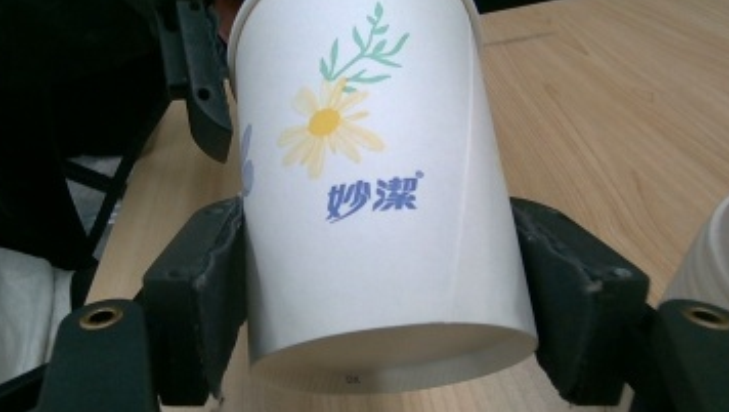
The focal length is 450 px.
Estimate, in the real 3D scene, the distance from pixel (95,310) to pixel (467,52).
roughly 81 millimeters
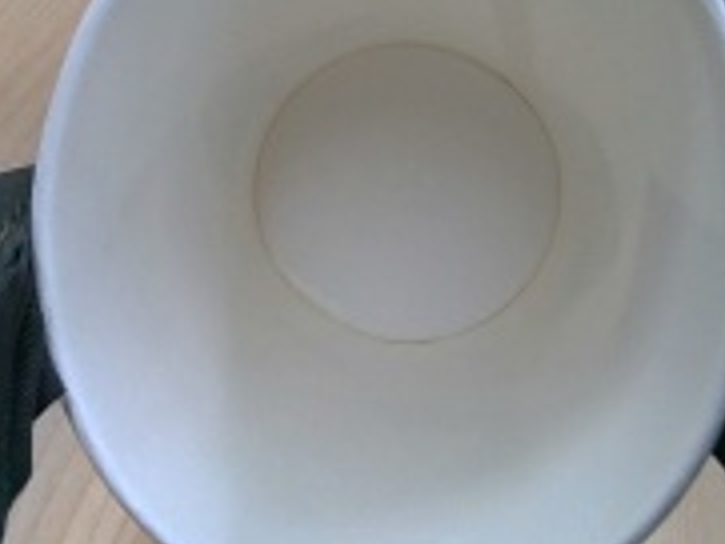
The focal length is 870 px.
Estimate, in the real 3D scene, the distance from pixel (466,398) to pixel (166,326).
roughly 40 millimeters
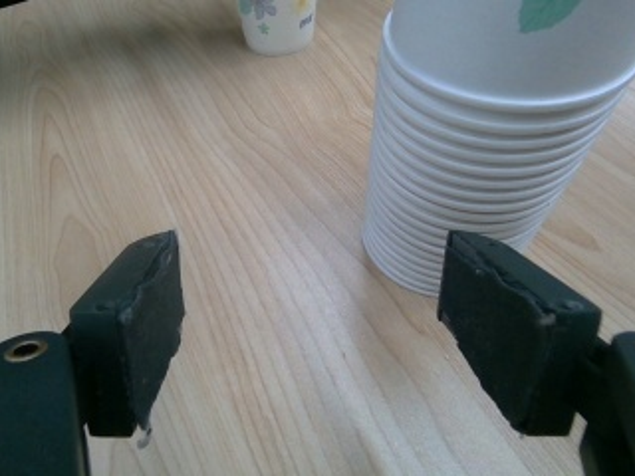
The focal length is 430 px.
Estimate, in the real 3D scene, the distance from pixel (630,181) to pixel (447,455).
roughly 172 millimeters
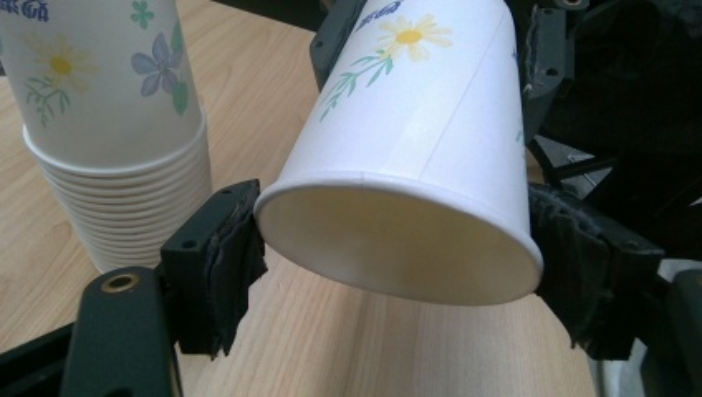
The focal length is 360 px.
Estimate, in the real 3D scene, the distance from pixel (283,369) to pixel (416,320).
roughly 87 millimeters
